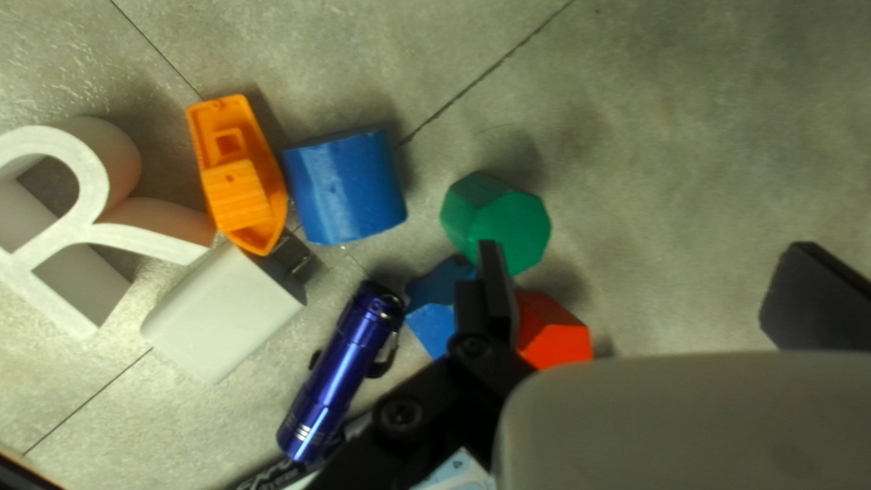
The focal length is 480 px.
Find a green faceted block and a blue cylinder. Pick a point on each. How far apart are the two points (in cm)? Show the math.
Green faceted block: pixel (491, 211), depth ≈ 19.8 cm
Blue cylinder: pixel (340, 170), depth ≈ 18.5 cm
Gap across the image ≈ 6.1 cm
Depth gap = 19.8 - 18.5 = 1.3 cm
Straight-line distance = sqrt(gap across the image^2 + depth gap^2) = sqrt(6.1^2 + 1.3^2) = 6.2 cm
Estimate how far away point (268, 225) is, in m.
0.193
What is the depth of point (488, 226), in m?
0.199
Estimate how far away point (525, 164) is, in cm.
24.0
